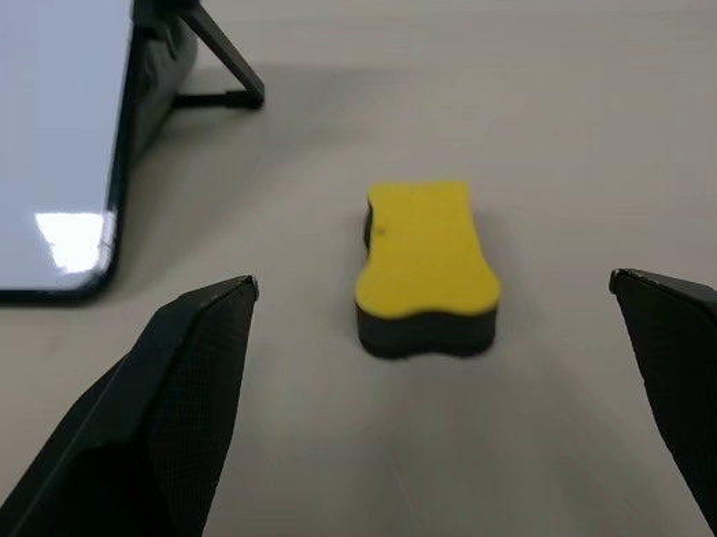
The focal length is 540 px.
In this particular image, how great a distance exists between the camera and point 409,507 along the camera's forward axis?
0.129 meters

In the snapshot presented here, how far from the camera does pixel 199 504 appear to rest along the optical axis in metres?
0.076

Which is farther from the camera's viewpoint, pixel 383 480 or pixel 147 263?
pixel 147 263

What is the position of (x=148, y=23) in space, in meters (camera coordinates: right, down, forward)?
(-0.084, -0.098, 0.215)

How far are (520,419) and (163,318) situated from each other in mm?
103

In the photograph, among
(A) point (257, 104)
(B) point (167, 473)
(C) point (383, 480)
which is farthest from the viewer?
(A) point (257, 104)

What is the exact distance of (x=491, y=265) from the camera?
0.192 metres

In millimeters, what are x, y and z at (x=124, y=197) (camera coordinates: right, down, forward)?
(-87, -26, 203)

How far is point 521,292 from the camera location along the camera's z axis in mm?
181

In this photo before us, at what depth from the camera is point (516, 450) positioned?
0.137 meters

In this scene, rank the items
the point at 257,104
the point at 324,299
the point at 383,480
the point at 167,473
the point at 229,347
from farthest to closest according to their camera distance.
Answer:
1. the point at 257,104
2. the point at 324,299
3. the point at 383,480
4. the point at 229,347
5. the point at 167,473

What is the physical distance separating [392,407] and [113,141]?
5.65 inches

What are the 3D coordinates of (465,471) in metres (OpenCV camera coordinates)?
(0.027, 0.050, 0.135)

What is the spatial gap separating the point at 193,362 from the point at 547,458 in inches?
3.83

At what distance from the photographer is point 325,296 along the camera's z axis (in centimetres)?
18.8

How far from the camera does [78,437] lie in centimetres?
6.0

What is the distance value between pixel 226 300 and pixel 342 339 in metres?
0.090

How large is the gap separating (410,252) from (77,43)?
0.528 ft

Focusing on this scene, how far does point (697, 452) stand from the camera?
7.6 cm

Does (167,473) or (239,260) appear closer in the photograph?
(167,473)

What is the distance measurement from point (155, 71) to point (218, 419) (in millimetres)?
207

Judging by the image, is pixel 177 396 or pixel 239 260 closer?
pixel 177 396

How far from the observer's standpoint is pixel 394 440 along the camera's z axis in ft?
0.474
